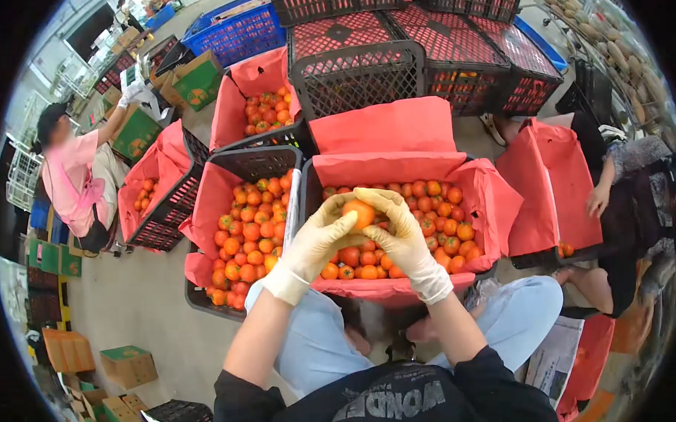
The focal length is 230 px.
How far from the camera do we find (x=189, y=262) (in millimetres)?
554

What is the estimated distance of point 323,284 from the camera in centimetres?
49.9

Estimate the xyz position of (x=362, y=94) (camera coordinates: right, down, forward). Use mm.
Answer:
(65, -314, 557)

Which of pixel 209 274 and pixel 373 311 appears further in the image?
pixel 373 311

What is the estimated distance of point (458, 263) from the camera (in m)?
0.54

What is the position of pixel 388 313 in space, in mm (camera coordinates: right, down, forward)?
(163, 332, 680)

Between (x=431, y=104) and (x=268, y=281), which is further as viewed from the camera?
(x=431, y=104)

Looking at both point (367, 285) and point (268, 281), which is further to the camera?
point (367, 285)

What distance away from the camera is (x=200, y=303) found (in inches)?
23.30

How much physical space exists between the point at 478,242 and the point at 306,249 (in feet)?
1.60

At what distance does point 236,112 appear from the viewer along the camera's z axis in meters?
0.81

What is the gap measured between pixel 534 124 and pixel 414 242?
27.54 inches

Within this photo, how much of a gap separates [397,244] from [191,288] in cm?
63.6

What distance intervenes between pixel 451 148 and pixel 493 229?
0.877 feet

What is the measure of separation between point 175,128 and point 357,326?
102.5cm

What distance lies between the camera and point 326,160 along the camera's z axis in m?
0.59

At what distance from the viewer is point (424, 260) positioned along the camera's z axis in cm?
31.1

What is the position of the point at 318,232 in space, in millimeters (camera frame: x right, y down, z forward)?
(-25, 28, 294)

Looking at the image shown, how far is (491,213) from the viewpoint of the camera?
48.2 centimetres

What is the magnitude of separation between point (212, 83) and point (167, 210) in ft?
2.66

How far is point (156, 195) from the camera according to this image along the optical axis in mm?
846
